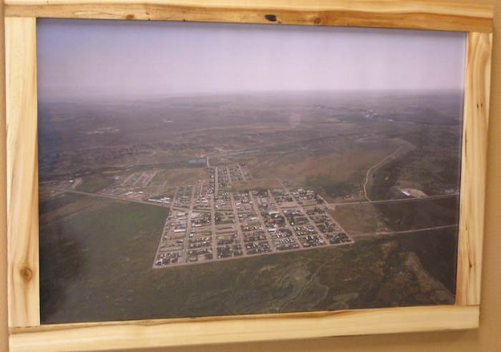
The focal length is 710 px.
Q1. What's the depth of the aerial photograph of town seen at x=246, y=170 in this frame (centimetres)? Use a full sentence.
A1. The aerial photograph of town seen at x=246, y=170 lies at roughly 135cm from the camera.

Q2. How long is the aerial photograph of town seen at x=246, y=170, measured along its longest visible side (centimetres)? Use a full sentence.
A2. The object referred to as the aerial photograph of town seen at x=246, y=170 is roughly 79cm long.

